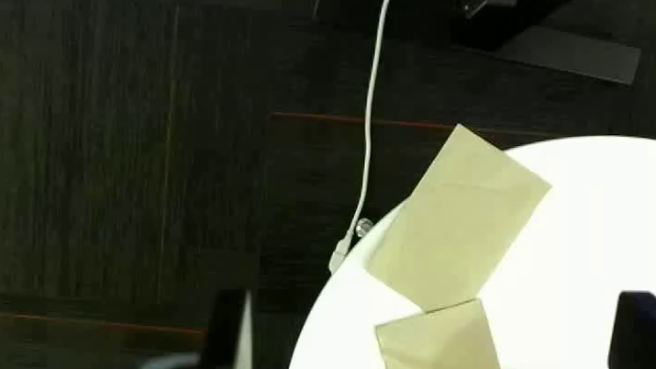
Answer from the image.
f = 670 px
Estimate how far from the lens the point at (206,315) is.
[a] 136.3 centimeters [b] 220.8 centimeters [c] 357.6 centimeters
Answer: a
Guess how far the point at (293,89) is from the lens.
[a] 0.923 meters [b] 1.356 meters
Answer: b
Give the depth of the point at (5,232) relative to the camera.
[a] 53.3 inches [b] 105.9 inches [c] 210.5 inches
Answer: a
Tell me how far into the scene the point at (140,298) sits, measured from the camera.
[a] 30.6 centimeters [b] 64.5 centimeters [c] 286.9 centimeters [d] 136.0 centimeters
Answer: d
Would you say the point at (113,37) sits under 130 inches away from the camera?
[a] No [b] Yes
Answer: b
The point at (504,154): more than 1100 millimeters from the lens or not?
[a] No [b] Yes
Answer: a
